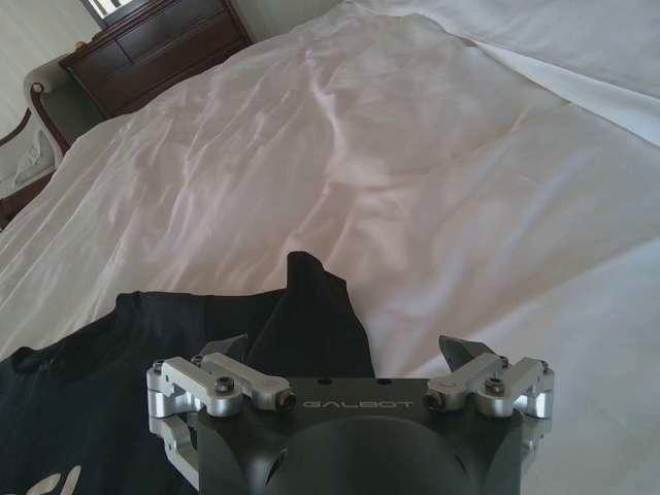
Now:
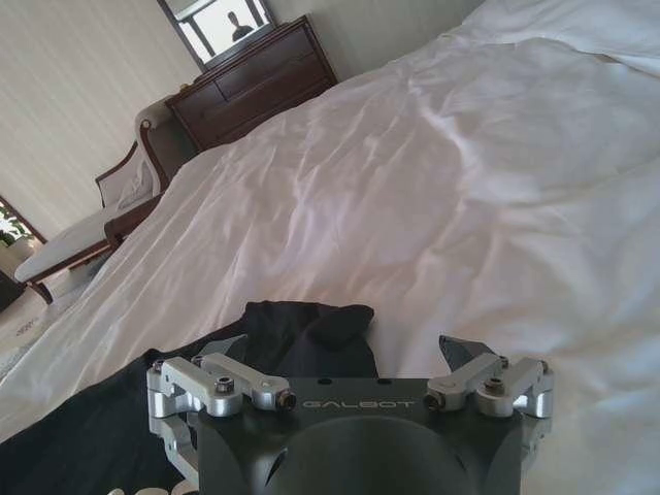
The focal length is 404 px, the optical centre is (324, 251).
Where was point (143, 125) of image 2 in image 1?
[34, 89]
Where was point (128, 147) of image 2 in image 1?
[20, 115]
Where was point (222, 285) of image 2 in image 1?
[102, 274]
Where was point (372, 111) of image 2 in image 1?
[268, 83]
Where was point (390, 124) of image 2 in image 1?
[281, 98]
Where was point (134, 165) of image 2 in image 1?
[29, 134]
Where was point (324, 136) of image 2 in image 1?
[219, 110]
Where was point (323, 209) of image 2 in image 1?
[203, 192]
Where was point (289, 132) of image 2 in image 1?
[189, 103]
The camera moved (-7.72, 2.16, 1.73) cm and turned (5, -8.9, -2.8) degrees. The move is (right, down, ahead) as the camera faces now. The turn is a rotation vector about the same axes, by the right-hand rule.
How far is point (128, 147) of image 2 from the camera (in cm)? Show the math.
In image 1: (20, 115)
Lens distortion: small
Corrected for the turn = (20, 115) rotated by (-5, 8.9, 2.8) degrees = (120, 152)
Disparity in x = 120 - 128 = -8 px, too small to triangulate
Depth ≈ 340.0 cm
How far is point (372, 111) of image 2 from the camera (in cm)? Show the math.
In image 1: (268, 83)
Lens distortion: small
Corrected for the turn = (268, 83) rotated by (-5, 8.9, 2.8) degrees = (339, 123)
Disparity in x = 339 - 372 = -33 px
Pixels from centre = 339 - 324 = 15 px
Depth = (focal length · move right - pixels from centre · move ahead) / disparity = (404 · (-7.72) - 15 · 1.73) / (-33) = (-3118.88 - 25.95) / (-33) = -3144.83 / (-33) = 95.3 cm
